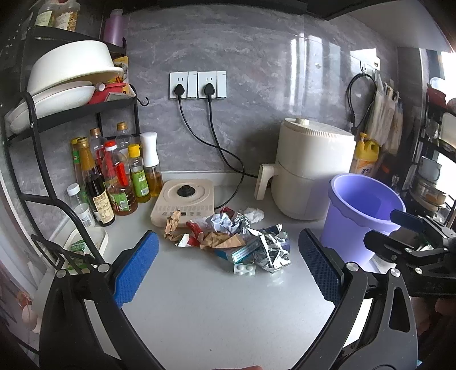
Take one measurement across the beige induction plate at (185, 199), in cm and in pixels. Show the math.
Physical size ≈ 17.0 cm
Edge pixels: (155, 203), (214, 202)
Apparent size = √((214 - 155)² + (203 - 202)²) = 59 px
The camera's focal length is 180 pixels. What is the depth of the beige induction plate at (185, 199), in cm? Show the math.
Distance from the camera = focal length · physical size / apparent size = 180 · 17.0 / 59 = 51.9 cm
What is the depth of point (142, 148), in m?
0.48
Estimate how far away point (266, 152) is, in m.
0.60
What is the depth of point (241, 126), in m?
0.55
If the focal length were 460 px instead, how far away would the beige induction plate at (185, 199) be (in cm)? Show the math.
Distance from the camera = focal length · physical size / apparent size = 460 · 17.0 / 59 = 132.5 cm
